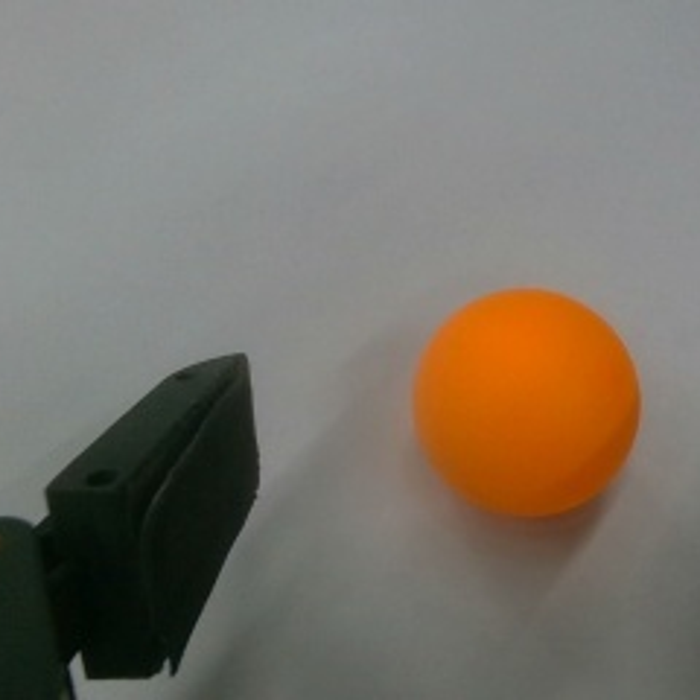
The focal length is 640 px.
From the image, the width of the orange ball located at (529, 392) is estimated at 37 mm.
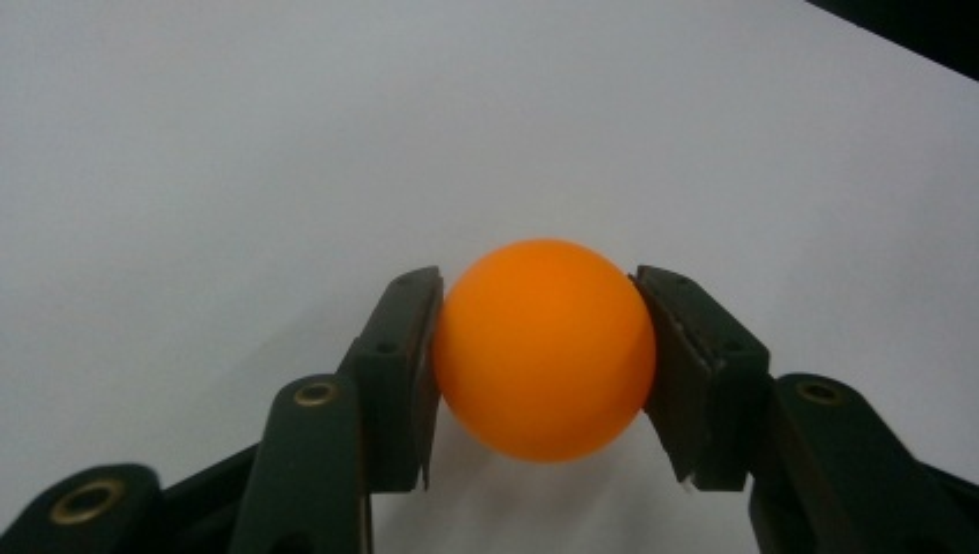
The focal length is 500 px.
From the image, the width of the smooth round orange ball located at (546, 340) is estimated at 36 mm.
